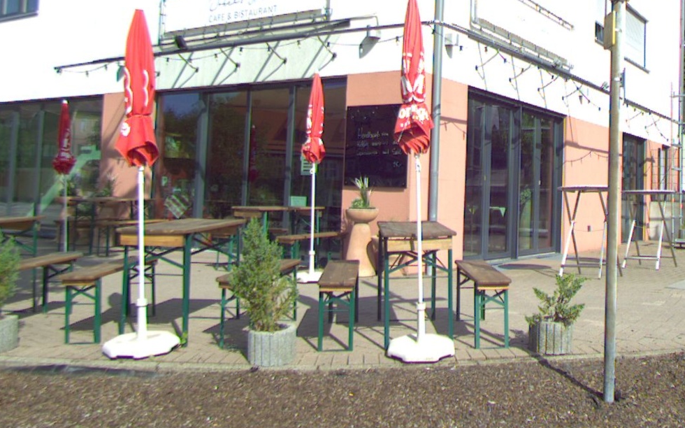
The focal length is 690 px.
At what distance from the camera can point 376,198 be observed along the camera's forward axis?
882 centimetres

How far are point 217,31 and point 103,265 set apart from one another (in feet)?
19.7

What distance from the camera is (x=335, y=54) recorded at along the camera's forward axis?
30.4 ft

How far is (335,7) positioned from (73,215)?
5.84m

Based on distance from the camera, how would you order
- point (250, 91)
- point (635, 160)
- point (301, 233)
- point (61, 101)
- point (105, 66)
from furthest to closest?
point (635, 160) > point (61, 101) > point (105, 66) > point (250, 91) > point (301, 233)

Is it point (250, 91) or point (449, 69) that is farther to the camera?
point (250, 91)

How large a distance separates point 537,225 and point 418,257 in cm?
827

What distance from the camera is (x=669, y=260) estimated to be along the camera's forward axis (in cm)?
1080

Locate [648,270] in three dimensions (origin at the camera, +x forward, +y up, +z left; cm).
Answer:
(894, -76, -411)

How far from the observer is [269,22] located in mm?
9979

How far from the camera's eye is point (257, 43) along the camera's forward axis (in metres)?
10.3

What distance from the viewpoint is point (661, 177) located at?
1621 centimetres

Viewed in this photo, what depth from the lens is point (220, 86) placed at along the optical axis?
36.0ft

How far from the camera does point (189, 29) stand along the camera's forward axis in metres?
11.2

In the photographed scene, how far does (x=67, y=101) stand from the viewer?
1374 cm

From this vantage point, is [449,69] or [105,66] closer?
[449,69]

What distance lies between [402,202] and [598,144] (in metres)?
6.61

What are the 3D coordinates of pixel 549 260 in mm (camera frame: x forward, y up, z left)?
(10664, -724, -3243)

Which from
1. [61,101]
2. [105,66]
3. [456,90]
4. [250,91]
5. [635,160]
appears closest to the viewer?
[456,90]

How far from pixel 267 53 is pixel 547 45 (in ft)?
15.3

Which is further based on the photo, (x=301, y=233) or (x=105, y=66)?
(x=105, y=66)

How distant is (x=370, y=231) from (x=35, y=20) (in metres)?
9.30

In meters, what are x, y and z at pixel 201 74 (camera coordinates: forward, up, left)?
(11.07, 2.08, 2.14)
